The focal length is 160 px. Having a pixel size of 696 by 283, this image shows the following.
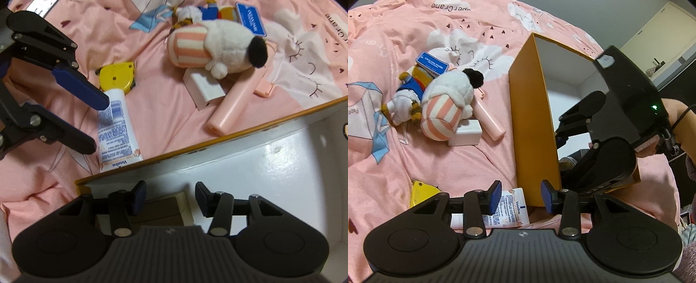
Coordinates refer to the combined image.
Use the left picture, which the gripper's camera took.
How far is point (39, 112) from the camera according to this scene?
0.248 feet

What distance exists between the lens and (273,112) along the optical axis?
191 millimetres

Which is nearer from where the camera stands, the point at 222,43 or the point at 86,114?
the point at 222,43

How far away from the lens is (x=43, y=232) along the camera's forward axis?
43 mm

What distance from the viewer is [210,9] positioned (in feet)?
0.581

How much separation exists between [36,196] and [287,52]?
417 millimetres

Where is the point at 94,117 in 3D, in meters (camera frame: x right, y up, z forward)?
(-0.111, 0.042, 0.215)

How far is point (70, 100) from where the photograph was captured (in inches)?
7.26

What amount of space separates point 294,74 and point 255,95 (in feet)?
0.332

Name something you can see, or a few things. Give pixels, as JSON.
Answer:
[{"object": "brown box", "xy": [161, 210]}, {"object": "orange box", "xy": [217, 141]}]

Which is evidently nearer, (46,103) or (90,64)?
(46,103)

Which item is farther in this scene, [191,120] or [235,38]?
[191,120]

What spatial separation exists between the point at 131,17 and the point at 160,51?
0.270ft

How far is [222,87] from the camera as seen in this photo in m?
0.212

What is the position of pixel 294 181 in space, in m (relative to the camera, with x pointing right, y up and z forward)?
(0.169, -0.048, 0.172)

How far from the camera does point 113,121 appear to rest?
206 millimetres

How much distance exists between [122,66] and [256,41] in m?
0.194

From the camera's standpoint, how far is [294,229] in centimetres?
4.6
